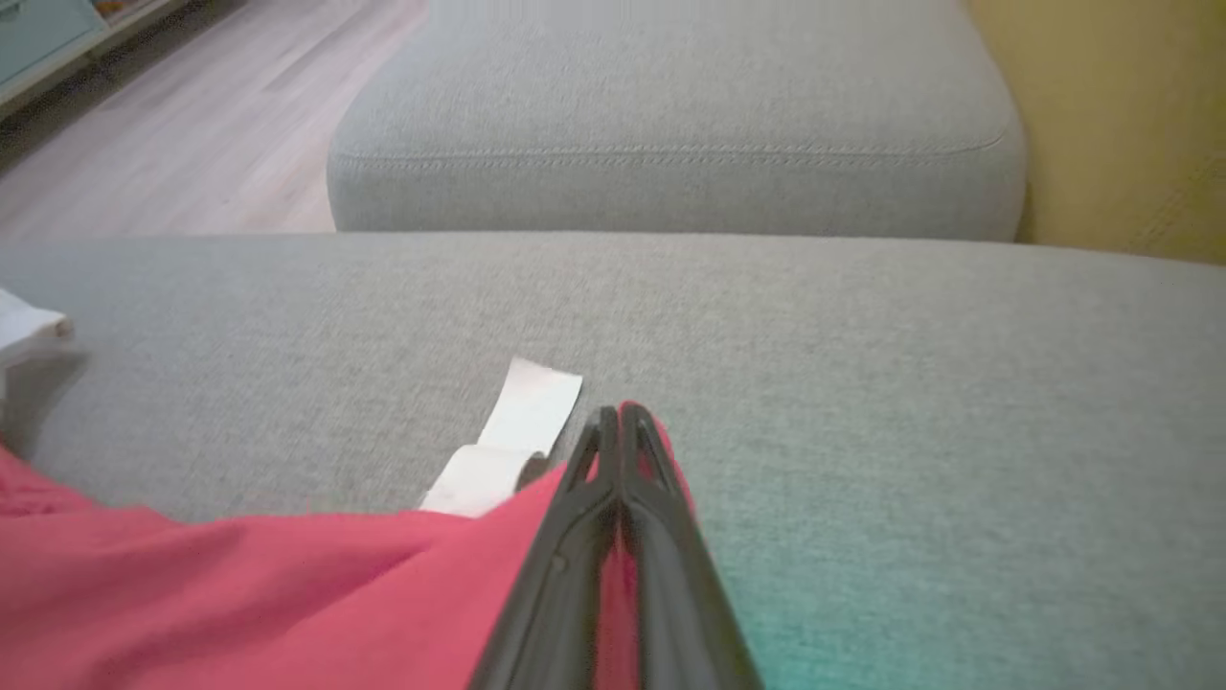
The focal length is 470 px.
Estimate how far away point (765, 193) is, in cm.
31.3
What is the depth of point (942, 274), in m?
0.184
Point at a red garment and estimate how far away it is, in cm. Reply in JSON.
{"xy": [147, 595], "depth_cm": 11.7}
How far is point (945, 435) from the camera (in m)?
0.137
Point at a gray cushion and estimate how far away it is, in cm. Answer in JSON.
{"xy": [781, 118], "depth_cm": 30.5}
